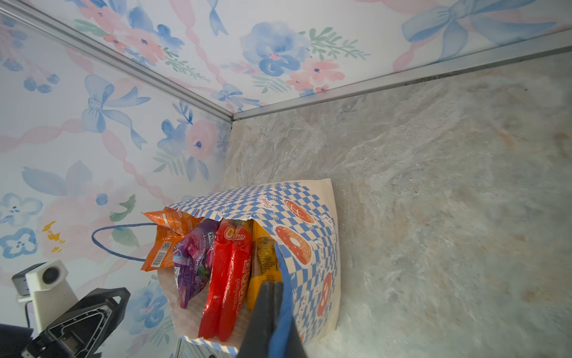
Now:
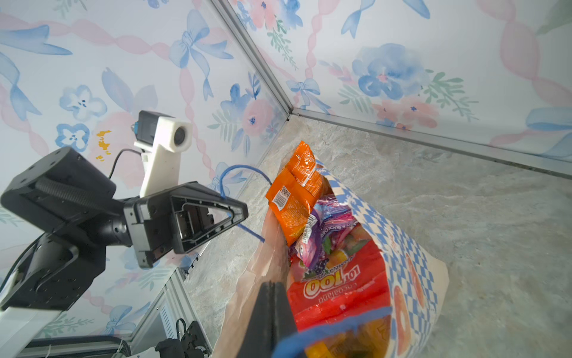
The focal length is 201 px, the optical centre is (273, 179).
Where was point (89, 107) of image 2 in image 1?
[23, 210]
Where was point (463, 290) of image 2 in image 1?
[409, 224]
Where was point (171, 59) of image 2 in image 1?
[87, 129]
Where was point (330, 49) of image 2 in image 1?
[219, 52]
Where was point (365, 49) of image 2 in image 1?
[243, 38]
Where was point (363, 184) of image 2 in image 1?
[305, 160]
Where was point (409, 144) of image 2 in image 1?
[330, 104]
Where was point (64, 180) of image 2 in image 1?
moved
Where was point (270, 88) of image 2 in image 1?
[201, 108]
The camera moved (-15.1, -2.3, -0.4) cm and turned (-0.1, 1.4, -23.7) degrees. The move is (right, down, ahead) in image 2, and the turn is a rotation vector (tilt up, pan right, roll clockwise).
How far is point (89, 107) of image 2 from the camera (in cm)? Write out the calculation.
In image 1: (23, 210)
Lens distortion: small
With the camera's turn undone = (23, 210) rotated by (0.1, -1.4, 23.7) degrees = (19, 103)
Shift in x = 19 − 89 = -70 px
Pixels from centre = 19 − 273 = -254 px
Depth = (focal length × move right − pixels from centre × move ahead) ÷ shift = (201 × (-15.1) − (-254) × (-0.4)) ÷ (-70) = (-3035.1 − 101.6) ÷ (-70) = -3136.7 ÷ (-70) = 44.8 cm
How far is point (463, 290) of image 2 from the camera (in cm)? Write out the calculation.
In image 1: (409, 224)
Lens distortion: small, but non-square pixels can throw off triangulation
Estimated depth ≈ 33.9 cm
